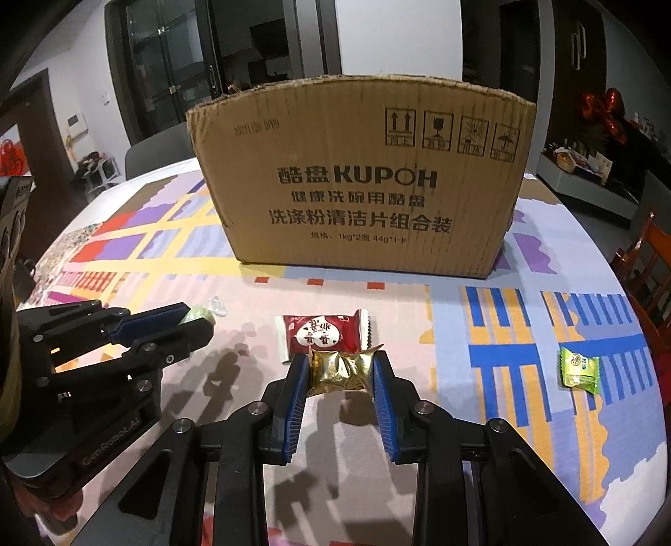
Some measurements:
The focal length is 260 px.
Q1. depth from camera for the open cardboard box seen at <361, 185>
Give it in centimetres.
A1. 15.6 centimeters

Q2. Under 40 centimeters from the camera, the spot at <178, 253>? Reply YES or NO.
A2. YES

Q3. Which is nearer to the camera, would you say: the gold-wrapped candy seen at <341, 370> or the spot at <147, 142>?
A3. the gold-wrapped candy seen at <341, 370>

